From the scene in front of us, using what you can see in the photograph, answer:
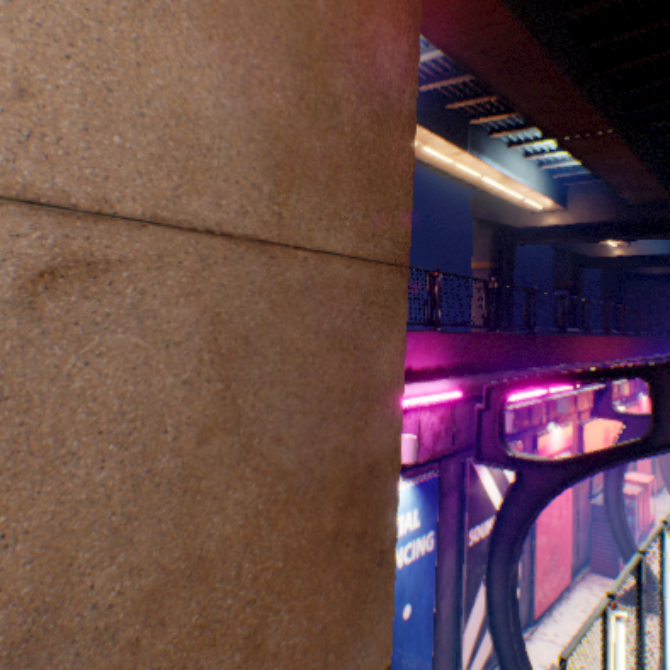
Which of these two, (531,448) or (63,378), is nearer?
(63,378)

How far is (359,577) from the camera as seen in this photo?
2.08m

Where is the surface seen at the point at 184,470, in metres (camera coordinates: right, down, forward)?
(-0.37, 0.33, 1.53)

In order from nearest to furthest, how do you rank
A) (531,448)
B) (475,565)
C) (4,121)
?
1. (4,121)
2. (475,565)
3. (531,448)

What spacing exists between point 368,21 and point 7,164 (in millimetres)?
1364

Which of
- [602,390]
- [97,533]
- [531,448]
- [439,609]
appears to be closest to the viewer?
[97,533]

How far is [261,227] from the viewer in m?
1.64

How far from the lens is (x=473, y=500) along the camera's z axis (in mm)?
11230

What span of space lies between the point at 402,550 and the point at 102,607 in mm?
8713

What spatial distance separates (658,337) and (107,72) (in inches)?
1140

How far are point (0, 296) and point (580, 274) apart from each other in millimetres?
46886

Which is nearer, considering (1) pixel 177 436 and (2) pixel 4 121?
(2) pixel 4 121

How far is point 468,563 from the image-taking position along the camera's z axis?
1117 centimetres

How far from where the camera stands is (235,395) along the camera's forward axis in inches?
64.0

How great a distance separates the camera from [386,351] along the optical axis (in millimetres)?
2123

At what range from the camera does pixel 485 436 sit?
10.0 meters

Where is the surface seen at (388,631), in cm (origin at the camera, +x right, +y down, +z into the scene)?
(23, 110, 223)

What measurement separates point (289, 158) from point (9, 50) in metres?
0.76

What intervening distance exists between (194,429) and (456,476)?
10117 millimetres

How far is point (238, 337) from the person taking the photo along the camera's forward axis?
1616mm

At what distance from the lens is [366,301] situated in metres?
2.01

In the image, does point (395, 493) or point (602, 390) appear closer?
point (395, 493)

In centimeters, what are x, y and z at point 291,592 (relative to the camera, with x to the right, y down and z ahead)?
(-11, 77, 184)
